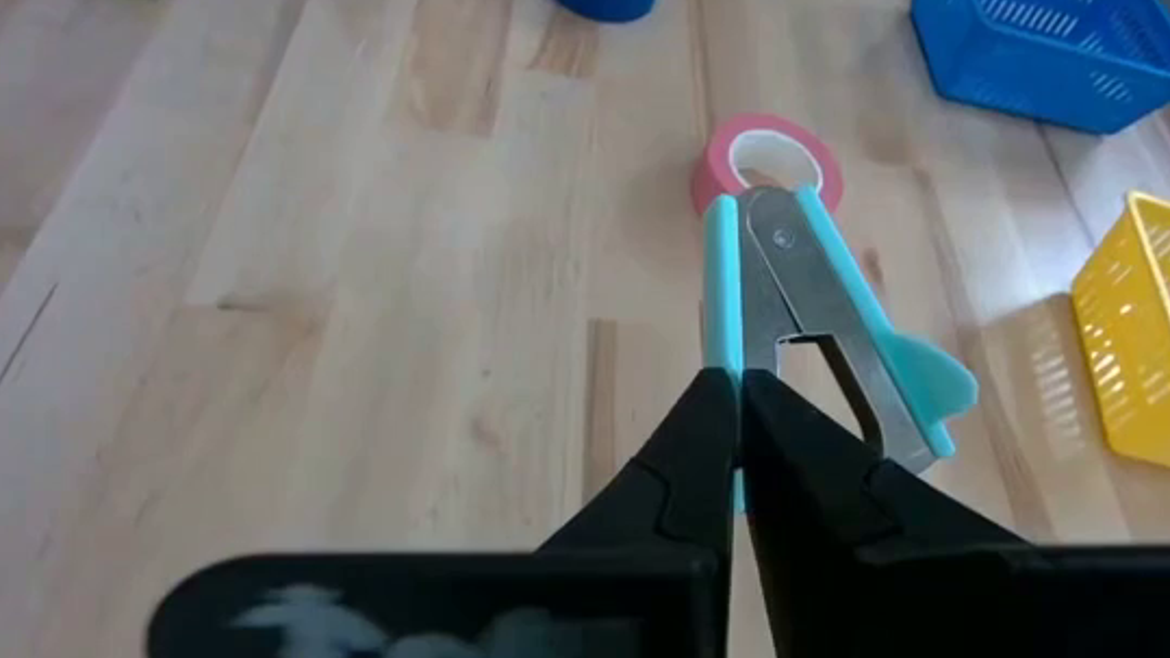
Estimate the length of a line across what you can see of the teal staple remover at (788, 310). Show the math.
True span ~ 5.9 cm
Edge pixels: (705, 214), (923, 468)
Span in pixels = sqrt((923 - 705)**2 + (468 - 214)**2) = 335 px
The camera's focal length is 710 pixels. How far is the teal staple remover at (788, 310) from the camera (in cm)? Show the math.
Depth = focal length * true span / span in pixels = 710 * 5.9 / 335 = 12.5 cm
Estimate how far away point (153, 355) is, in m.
0.211
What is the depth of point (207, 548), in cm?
18.9
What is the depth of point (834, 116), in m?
0.371
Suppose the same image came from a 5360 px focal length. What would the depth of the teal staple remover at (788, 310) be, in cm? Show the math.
Depth = focal length * true span / span in pixels = 5360 * 5.9 / 335 = 94.4 cm
